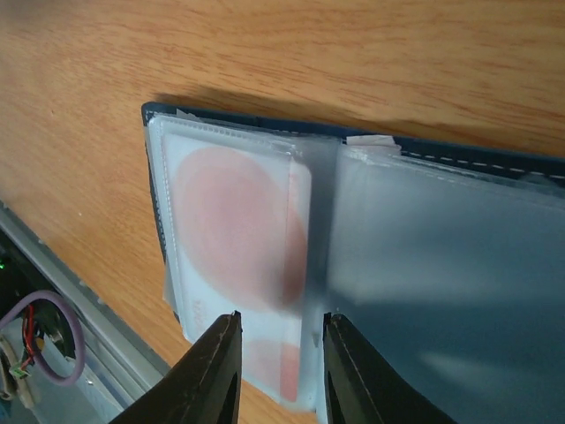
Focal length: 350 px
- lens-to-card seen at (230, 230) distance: 106 millimetres
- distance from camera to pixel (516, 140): 65 millimetres
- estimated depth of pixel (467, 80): 66 millimetres
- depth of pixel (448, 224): 68 millimetres
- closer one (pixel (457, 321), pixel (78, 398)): pixel (457, 321)
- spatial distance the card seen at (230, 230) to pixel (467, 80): 72 millimetres
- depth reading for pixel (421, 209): 71 millimetres
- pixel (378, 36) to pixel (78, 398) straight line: 491 millimetres
